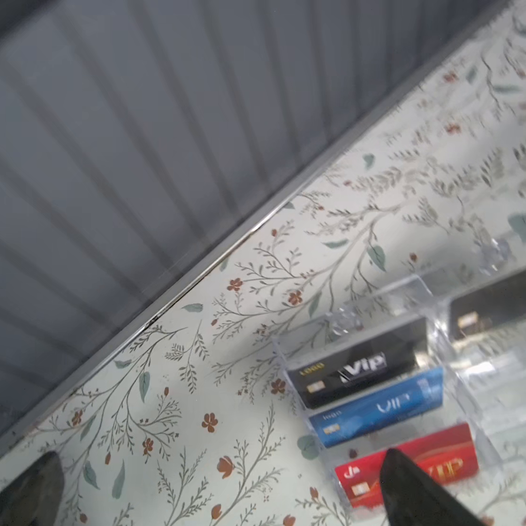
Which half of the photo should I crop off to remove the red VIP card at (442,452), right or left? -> right
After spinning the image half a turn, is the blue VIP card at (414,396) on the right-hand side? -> no
